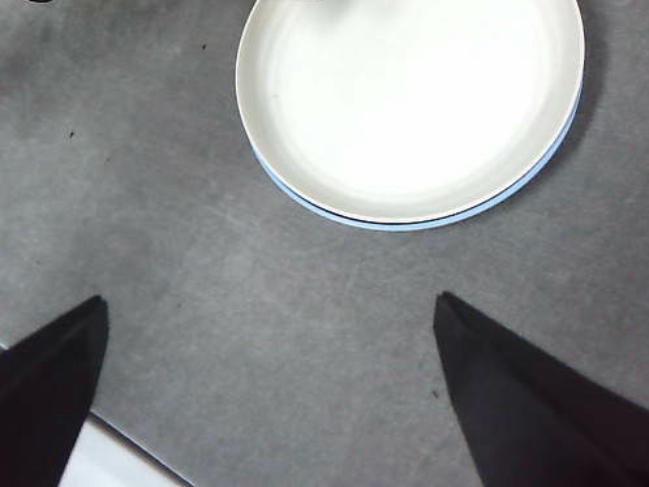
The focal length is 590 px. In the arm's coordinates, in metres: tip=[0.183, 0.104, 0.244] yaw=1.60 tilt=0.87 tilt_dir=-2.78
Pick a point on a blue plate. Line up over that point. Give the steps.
Blue plate: at (302, 202)
Where the gripper would land: (420, 399)
Offset right in the picture ≈ -0.056 m
Offset up in the picture ≈ 0.110 m
Picture right, in the arm's axes = (cos(yaw), sin(yaw)) = (cos(1.60), sin(1.60)) = (-0.029, 1.000)
Picture up, in the arm's axes = (-sin(yaw), cos(yaw)) = (-1.000, -0.029)
Move = offset right * picture right + offset up * picture up = -0.056 * (-0.029, 1.000) + 0.110 * (-1.000, -0.029) = (-0.108, -0.059) m
Target = tip + move = (0.183, 0.104) + (-0.108, -0.059) = (0.075, 0.045) m
Distance to move = sqrt((-0.108)^2 + (-0.059)^2) = 0.123 m
Lined up to begin with (within 0.02 m)? 0.123 >= 0.02, so no
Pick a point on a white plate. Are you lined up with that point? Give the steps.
White plate: at (412, 57)
Where the gripper would land: (420, 399)
Offset right in the picture ≈ 0.018 m
Offset up in the picture ≈ 0.204 m
Picture right, in the arm's axes = (cos(yaw), sin(yaw)) = (cos(1.60), sin(1.60)) = (-0.029, 1.000)
Picture up, in the arm's axes = (-sin(yaw), cos(yaw)) = (-1.000, -0.029)
Move = offset right * picture right + offset up * picture up = 0.018 * (-0.029, 1.000) + 0.204 * (-1.000, -0.029) = (-0.205, 0.012) m
Target = tip + move = (0.183, 0.104) + (-0.205, 0.012) = (-0.022, 0.116) m
Distance to move = sqrt((-0.205)^2 + 0.012^2) = 0.205 m
Lined up (within 0.02 m)? 0.205 >= 0.02, so no
